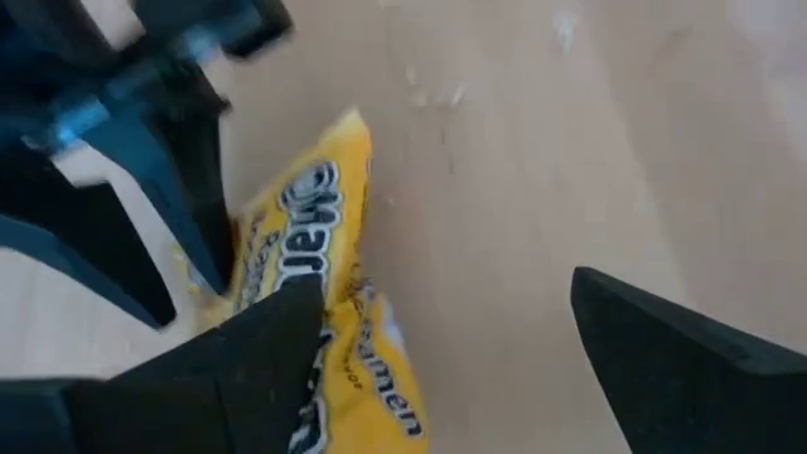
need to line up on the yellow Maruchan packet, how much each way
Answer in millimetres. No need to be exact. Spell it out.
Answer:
Forty-six millimetres to the left, fourteen millimetres up.
